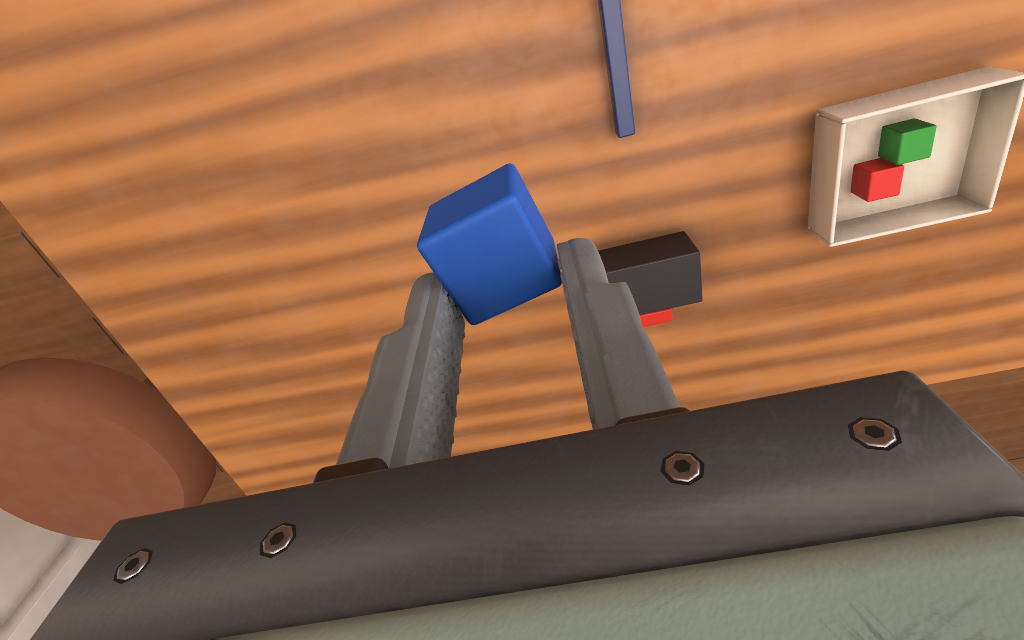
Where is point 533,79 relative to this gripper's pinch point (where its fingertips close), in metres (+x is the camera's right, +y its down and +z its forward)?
(0.020, -0.206, 0.304)

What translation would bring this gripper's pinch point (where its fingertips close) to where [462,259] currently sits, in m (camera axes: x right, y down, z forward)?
(-0.012, -0.005, -0.018)

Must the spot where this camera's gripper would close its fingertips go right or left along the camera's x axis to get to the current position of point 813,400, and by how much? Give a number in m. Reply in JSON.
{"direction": "right", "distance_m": 0.037}

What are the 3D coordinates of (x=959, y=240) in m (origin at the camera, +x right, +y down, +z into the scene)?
(0.484, -0.086, 0.549)

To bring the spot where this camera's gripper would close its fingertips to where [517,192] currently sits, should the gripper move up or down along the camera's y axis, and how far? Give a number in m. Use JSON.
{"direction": "up", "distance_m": 0.022}

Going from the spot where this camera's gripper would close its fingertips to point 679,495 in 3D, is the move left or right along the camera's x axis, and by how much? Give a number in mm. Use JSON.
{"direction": "right", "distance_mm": 19}

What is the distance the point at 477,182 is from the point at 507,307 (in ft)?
0.125

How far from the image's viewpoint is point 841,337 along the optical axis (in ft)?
2.025

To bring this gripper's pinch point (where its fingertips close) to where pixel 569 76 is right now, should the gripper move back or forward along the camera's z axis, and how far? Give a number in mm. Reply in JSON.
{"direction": "forward", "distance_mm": 303}

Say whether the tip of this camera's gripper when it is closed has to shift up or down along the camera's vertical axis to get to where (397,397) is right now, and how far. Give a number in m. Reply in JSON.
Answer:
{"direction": "down", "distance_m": 0.026}

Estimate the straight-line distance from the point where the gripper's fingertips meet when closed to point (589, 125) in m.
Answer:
0.376

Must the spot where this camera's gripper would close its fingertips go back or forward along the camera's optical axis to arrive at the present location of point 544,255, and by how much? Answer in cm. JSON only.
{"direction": "back", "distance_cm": 1.8}

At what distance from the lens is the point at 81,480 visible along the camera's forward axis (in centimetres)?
86.5

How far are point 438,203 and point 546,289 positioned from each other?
4.3 cm

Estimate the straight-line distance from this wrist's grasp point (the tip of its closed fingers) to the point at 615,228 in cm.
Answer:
40.8

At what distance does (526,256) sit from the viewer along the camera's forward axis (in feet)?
0.440

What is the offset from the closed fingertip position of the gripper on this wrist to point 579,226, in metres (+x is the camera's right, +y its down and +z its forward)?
(0.072, -0.088, 0.381)

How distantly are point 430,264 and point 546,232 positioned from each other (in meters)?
0.038

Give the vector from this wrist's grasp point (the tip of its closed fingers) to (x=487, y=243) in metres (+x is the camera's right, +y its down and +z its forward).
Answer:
(-0.005, -0.009, -0.021)

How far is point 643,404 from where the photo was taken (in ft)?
0.276
